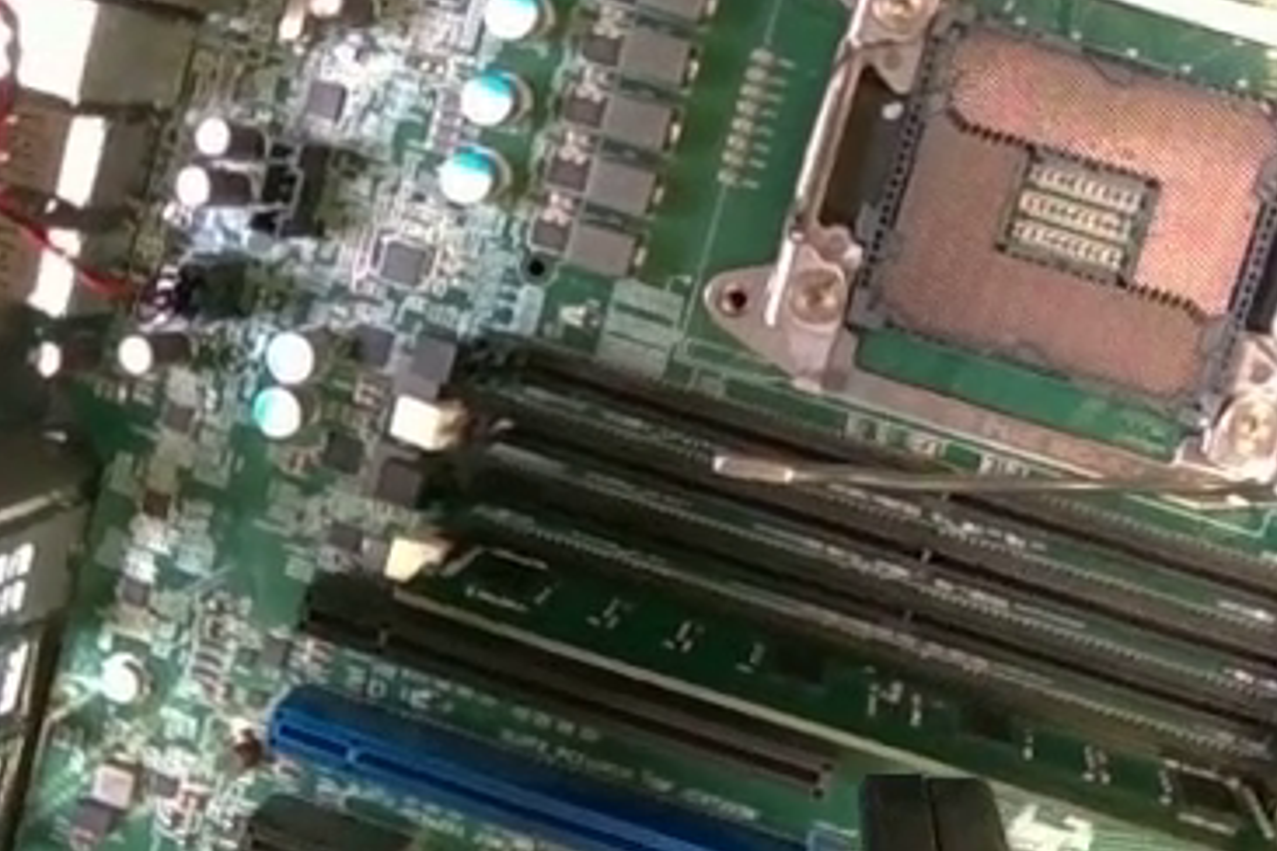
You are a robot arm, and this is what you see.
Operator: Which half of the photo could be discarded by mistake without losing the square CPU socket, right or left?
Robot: left
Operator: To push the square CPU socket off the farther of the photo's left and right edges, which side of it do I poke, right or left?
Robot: right
